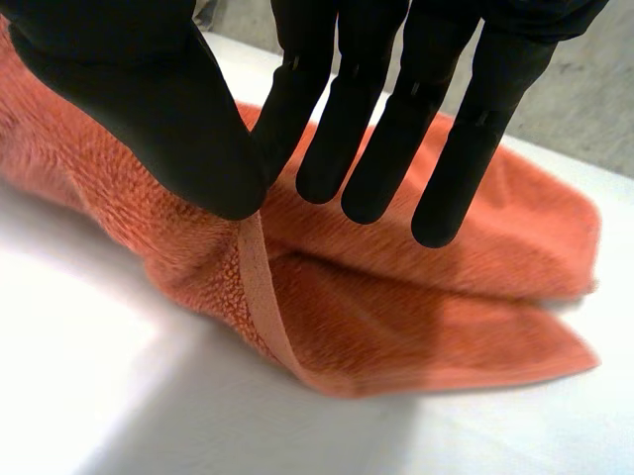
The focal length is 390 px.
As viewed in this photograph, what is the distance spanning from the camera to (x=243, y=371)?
203 millimetres

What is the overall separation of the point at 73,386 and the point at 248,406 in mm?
82

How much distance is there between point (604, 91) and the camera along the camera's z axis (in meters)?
0.517

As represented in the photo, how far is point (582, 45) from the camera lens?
0.504 meters

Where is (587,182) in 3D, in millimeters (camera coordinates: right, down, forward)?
(363, -68, 511)

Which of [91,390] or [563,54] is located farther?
[563,54]

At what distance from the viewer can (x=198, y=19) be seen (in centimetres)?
64.5

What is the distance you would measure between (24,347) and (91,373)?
35 mm

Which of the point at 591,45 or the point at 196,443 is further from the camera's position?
the point at 591,45

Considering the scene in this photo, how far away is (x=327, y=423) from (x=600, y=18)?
0.589m

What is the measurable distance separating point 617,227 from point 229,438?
0.475m

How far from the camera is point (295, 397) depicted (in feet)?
0.655

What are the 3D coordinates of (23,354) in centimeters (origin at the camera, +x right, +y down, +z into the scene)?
(-13.9, 5.8, 18.5)

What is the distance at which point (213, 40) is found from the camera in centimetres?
61.4

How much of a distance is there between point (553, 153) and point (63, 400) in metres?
0.631

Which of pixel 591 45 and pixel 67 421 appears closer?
pixel 67 421

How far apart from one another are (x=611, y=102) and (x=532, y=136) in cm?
9.9

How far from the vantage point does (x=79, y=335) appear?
197 millimetres

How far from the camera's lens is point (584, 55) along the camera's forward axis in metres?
0.508

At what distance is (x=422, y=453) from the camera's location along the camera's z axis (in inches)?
7.72

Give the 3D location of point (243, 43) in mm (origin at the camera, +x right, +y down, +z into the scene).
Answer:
(-117, -320, 649)
